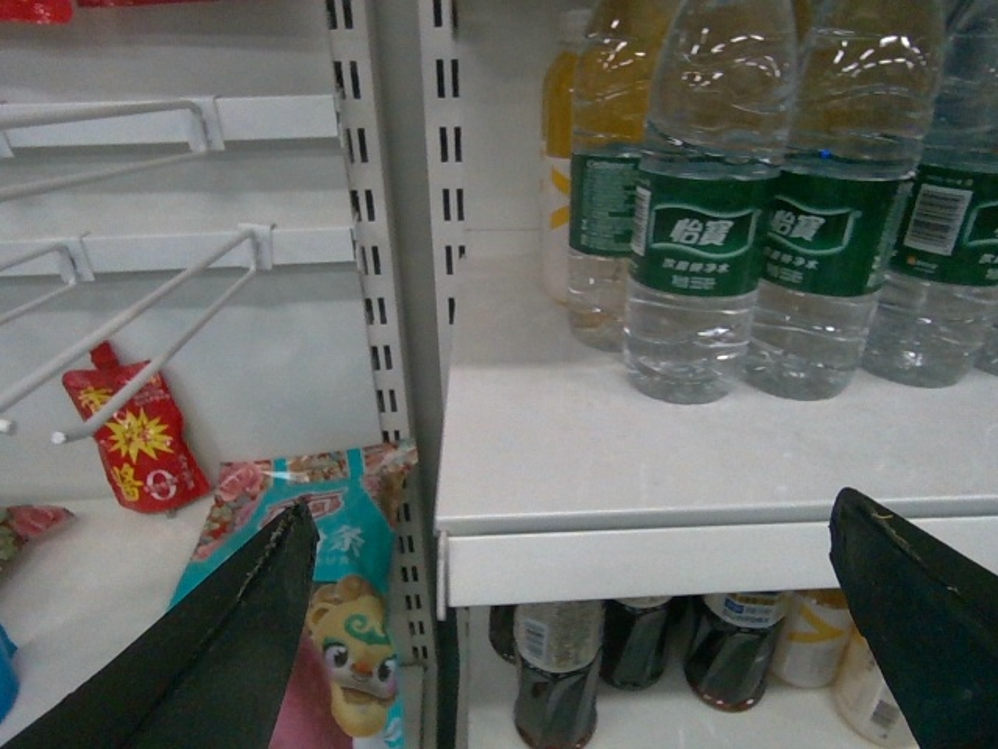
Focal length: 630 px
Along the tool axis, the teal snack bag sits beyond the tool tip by 17 centimetres.
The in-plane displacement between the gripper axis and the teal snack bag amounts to 12 centimetres left and 30 centimetres down.
